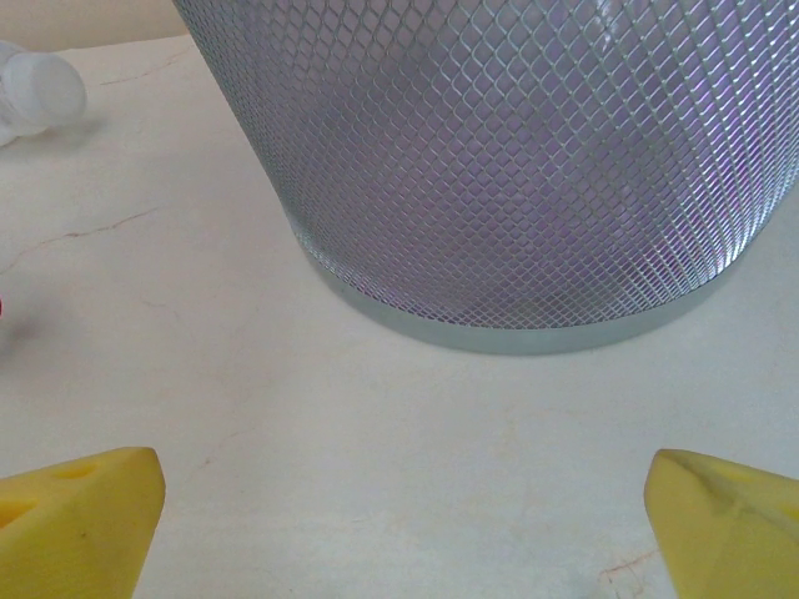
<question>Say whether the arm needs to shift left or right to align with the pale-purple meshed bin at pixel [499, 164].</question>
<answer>right</answer>
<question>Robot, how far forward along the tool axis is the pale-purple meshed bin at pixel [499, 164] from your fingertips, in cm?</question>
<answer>3.7</answer>
